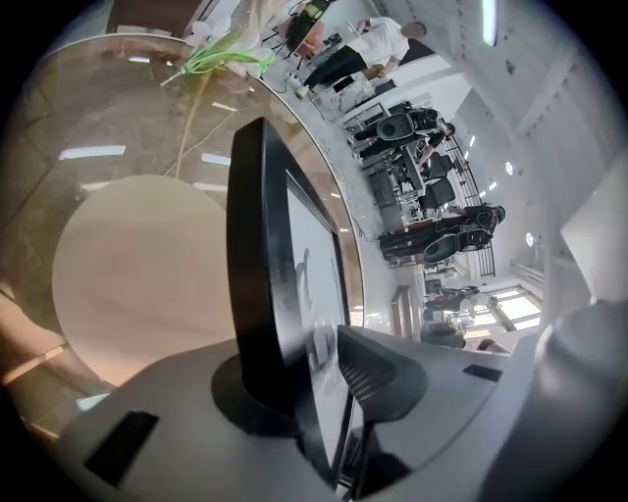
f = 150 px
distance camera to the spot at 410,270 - 221.5 cm
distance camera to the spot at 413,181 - 176.0 cm
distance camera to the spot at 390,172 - 228.4 cm
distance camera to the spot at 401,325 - 175.5 cm
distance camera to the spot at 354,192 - 159.8 cm
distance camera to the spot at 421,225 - 164.0 cm
